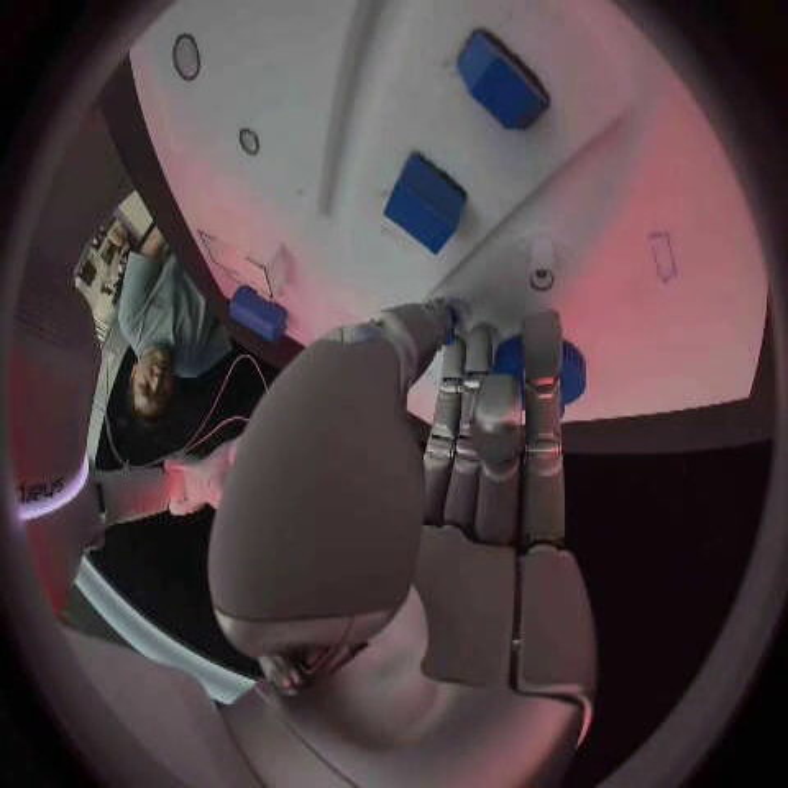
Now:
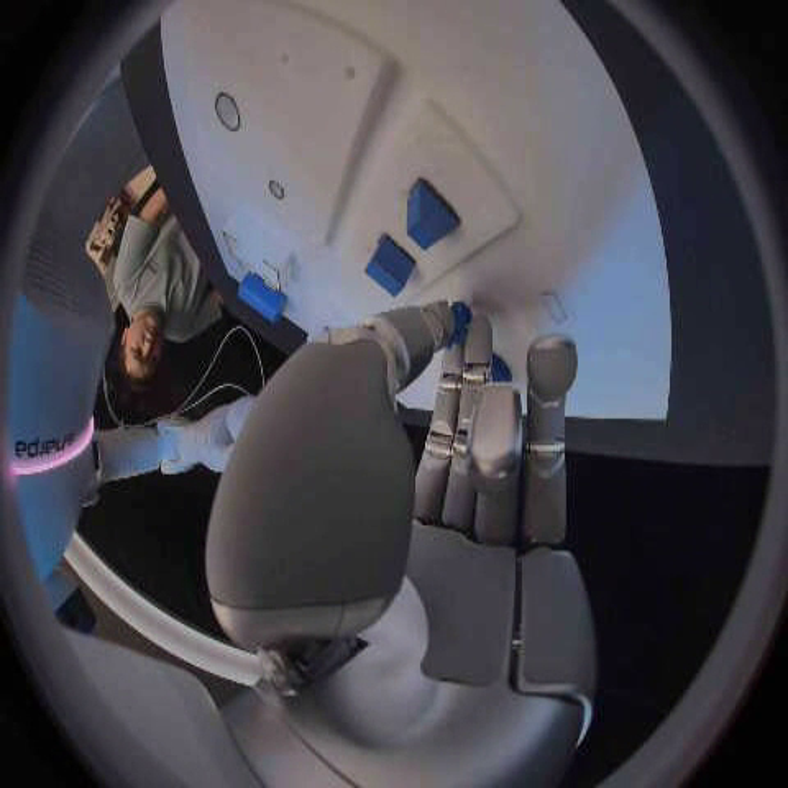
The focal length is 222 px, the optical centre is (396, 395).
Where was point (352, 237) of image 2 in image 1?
[359, 185]
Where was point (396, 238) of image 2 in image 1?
[434, 156]
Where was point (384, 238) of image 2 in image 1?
[415, 159]
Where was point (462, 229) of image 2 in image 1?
[549, 117]
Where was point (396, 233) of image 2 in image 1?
[434, 145]
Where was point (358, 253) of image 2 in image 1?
[370, 208]
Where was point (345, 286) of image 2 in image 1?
[354, 274]
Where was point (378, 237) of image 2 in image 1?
[404, 159]
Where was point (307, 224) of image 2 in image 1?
[294, 181]
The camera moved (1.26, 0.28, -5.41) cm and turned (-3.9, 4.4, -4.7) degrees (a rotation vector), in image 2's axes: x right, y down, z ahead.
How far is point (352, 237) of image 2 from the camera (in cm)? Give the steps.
In image 1: (359, 185)
Lens distortion: too large to triangulate
Depth ≈ 12.4 cm
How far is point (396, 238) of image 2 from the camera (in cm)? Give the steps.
In image 1: (434, 156)
Lens distortion: too large to triangulate
Depth ≈ 10.4 cm
